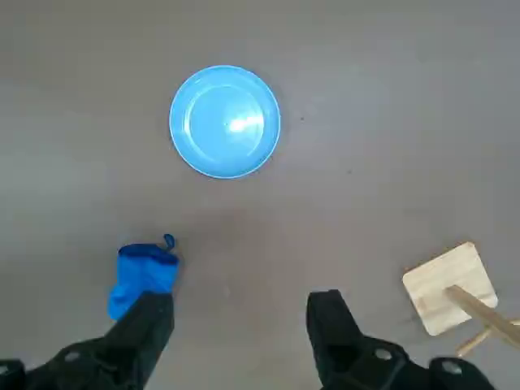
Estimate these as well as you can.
- the plate - width: 20 cm
- distance between the cloth at [141, 272] and the plate at [225, 123]: 32 cm
- the plate depth value: 57 cm
- the cloth z distance from camera: 59 cm
